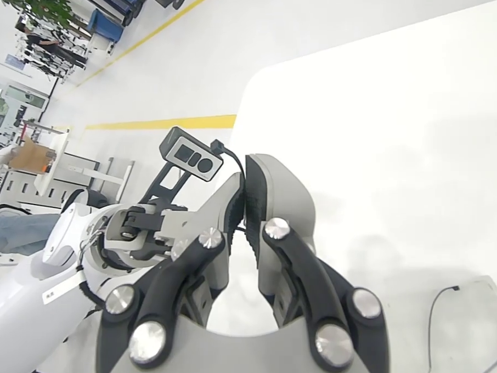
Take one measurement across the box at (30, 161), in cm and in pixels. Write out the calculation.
Real size: about 26.6 cm
Opposite edges: (25, 171), (41, 145)
Size in the image = sqrt((41 - 25)^2 + (171 - 145)^2) = 31 px
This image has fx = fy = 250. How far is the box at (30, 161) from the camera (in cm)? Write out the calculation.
Depth = focal length * real size / size in the image = 250 * 26.6 / 31 = 214.5 cm
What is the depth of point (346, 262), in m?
0.292
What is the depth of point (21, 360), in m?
0.266
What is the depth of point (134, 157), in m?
2.631
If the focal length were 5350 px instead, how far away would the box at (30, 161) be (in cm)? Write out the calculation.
Depth = focal length * real size / size in the image = 5350 * 26.6 / 31 = 4590.6 cm
